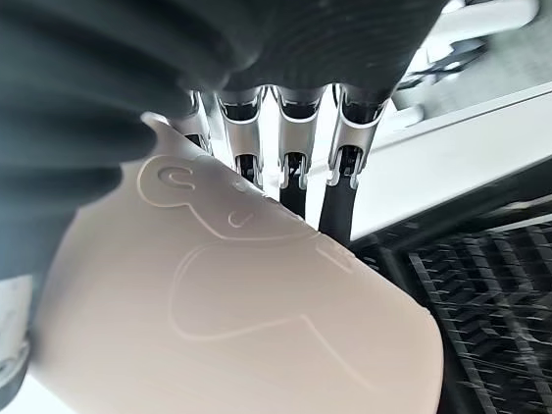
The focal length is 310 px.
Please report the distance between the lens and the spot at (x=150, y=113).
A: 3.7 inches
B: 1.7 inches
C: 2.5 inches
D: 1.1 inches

C

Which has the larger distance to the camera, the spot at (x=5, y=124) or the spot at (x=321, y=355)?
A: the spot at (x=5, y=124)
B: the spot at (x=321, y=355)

B

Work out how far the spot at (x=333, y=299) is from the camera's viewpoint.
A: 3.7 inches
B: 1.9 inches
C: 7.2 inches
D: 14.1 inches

A

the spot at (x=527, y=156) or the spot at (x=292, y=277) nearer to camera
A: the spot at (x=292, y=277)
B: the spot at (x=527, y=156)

A

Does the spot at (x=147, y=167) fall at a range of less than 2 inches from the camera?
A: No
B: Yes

A

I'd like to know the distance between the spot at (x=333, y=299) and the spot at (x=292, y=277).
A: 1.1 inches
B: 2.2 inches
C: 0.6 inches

C

